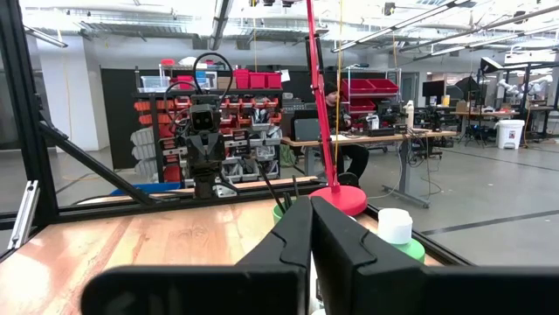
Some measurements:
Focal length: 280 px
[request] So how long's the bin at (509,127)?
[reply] ~0.50 m
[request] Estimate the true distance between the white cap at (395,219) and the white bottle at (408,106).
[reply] ~3.04 m
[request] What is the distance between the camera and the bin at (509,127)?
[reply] ~4.93 m
